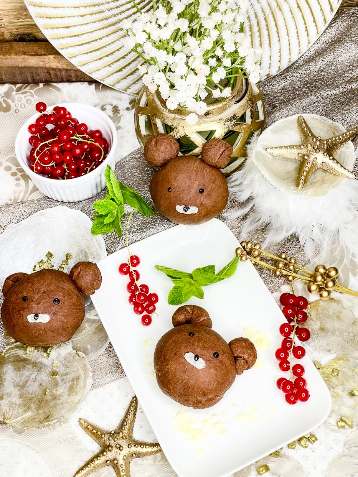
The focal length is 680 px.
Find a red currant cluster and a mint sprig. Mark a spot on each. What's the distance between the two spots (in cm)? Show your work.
Red currant cluster: at (291, 348), depth ~ 55.7 cm
Mint sprig: at (195, 280), depth ~ 57.0 cm
Difference in the image plane ~ 9.7 cm
Depth difference = 57.0 - 55.7 = 1.3 cm
Total distance = sqrt(difference in the image plane**2 + depth difference**2) = sqrt(9.7**2 + 1.3**2) = 9.8 cm
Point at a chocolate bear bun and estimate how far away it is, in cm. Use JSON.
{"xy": [198, 359], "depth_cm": 52.1}
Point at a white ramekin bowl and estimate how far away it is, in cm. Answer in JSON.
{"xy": [80, 183], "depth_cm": 58.5}
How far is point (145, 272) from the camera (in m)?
0.598
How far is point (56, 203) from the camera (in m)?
0.631
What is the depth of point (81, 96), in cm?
68.9
